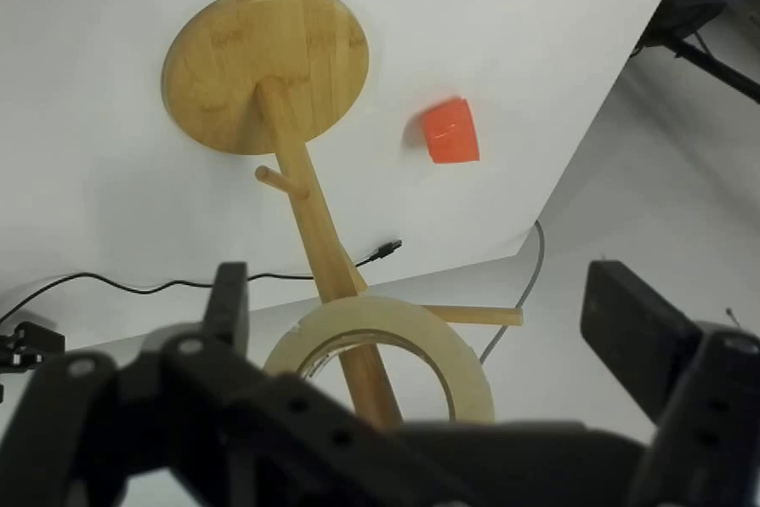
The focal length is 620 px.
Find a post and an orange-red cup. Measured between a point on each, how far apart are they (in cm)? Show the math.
Post: pixel (316, 221), depth ≈ 40.0 cm
Orange-red cup: pixel (450, 130), depth ≈ 56.0 cm
Difference across the image ≈ 14.8 cm
Depth difference = 56.0 - 40.0 = 16.0 cm
Total distance = √(difference across the image² + depth difference²) = √(14.8² + 16.0²) = 21.8 cm
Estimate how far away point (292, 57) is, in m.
0.468
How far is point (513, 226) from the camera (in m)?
0.806
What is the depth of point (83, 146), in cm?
51.0
